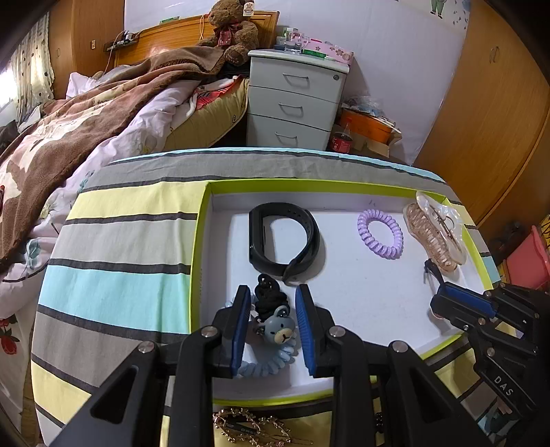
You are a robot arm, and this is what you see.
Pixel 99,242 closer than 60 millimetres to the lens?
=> No
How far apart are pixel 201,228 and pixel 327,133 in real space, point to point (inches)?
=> Just about 34.0 inches.
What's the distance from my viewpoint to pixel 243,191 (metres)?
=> That's 0.168 metres.
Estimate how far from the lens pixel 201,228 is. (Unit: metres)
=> The depth is 0.137 metres.
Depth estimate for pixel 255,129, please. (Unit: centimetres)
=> 89.7 centimetres or so.
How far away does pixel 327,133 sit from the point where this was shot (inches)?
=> Somewhere near 32.3 inches.
